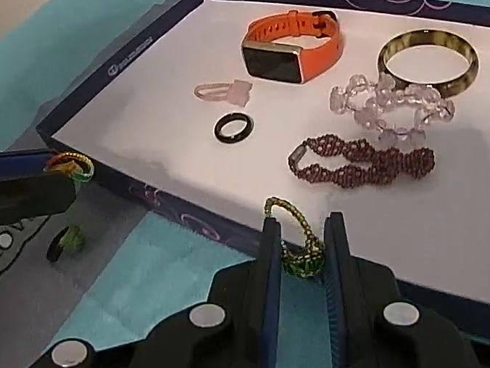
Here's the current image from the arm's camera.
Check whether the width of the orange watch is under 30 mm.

No

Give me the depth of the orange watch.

Approx. 272 mm

